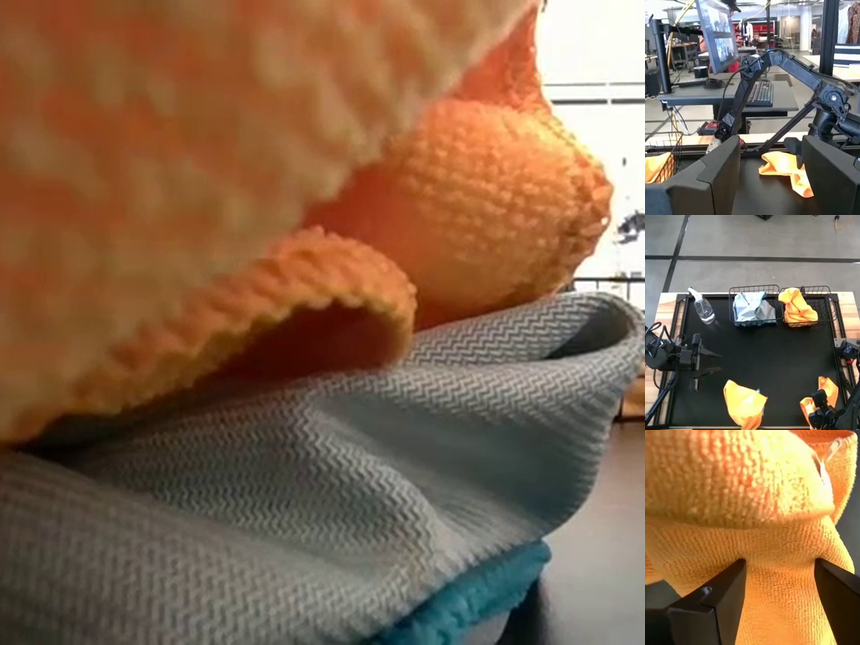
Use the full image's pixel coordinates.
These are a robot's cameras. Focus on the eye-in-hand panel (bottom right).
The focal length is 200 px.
What move in the gripper's own frame would carry the fingertips to the cloth at x=783, y=580 in cm?
Left: 0.1 centimeters, then down: 0.7 centimeters, then forward: 0.0 centimeters.
